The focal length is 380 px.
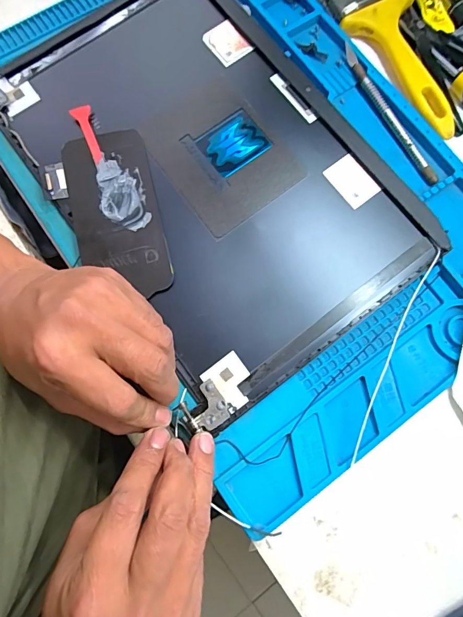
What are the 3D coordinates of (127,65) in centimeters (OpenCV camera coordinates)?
(-9.4, -22.0, 34.2)

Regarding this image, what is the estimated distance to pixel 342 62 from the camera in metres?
0.345

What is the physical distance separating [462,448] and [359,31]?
374 millimetres

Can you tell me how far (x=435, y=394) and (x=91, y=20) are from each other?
0.437 meters

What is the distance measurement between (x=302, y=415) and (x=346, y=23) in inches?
13.81

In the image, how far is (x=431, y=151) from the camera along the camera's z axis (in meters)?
0.327

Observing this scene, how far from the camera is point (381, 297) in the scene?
0.296m

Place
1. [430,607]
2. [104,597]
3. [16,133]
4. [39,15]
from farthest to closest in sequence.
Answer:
1. [39,15]
2. [16,133]
3. [430,607]
4. [104,597]

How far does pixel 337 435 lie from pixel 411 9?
39.5 centimetres

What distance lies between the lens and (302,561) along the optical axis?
0.266m

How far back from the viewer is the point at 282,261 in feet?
0.990

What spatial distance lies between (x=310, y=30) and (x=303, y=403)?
344 mm

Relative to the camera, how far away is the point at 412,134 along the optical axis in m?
0.332

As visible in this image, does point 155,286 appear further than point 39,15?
No

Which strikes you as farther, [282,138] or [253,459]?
[282,138]

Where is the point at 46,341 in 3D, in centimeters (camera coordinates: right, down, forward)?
(-9.7, 1.7, 19.8)

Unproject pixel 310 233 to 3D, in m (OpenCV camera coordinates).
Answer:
(0.064, -0.061, 0.306)

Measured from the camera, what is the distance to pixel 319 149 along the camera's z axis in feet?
1.052

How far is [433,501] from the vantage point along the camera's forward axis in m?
0.278

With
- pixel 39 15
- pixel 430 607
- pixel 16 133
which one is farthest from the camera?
pixel 39 15

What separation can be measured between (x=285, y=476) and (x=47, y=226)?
27.0cm

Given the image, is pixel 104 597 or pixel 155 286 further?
pixel 155 286

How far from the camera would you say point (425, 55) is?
0.348 metres
